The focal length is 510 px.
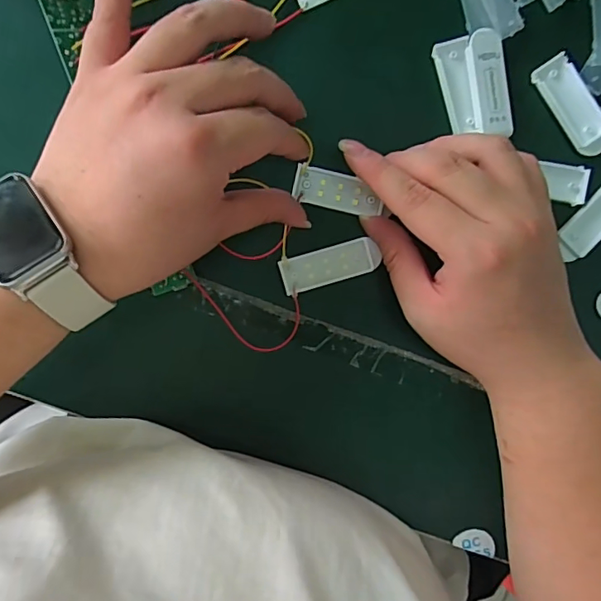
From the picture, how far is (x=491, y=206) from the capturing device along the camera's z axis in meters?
0.235

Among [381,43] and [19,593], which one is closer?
[19,593]

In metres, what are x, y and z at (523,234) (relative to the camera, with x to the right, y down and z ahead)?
(0.102, -0.030, 0.231)

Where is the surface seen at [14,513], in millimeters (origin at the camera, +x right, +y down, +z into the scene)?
(-120, 89, 212)

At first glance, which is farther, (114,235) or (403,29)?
(403,29)

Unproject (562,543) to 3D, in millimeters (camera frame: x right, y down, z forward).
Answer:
(130, 121, 253)

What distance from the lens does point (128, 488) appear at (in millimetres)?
235

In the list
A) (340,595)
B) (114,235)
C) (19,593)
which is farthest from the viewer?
(340,595)

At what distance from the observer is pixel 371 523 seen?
26.7 centimetres

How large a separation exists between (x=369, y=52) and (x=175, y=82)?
132 millimetres

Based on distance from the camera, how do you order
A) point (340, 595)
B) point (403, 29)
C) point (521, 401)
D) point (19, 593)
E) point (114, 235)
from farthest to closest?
1. point (403, 29)
2. point (521, 401)
3. point (340, 595)
4. point (114, 235)
5. point (19, 593)

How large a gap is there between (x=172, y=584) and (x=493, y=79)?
292 mm

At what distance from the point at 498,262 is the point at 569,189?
10.2 centimetres

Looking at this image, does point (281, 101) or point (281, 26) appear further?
point (281, 26)

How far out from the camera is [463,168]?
238mm

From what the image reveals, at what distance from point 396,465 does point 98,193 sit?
223 mm

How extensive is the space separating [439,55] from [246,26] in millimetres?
114

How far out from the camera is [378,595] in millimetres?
236

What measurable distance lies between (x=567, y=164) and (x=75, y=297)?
271 mm

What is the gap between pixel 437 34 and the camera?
0.913 feet

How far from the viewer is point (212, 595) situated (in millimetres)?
204

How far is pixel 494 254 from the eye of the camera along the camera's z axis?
22.7 cm

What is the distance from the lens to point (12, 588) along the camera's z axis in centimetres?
17.1
